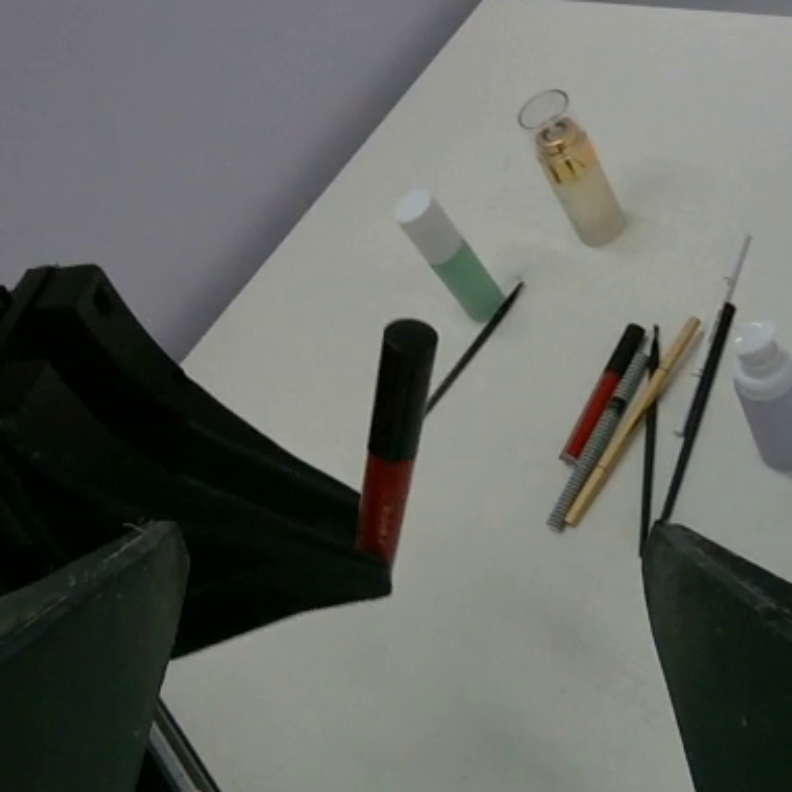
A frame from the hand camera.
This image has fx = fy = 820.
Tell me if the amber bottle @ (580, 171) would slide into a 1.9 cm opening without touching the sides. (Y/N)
N.

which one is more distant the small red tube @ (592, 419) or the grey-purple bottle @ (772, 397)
The small red tube.

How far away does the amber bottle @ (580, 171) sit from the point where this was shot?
Around 55.0 cm.

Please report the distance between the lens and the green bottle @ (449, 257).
Around 56.8 cm.

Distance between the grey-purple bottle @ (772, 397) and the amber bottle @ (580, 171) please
Around 22.7 cm.

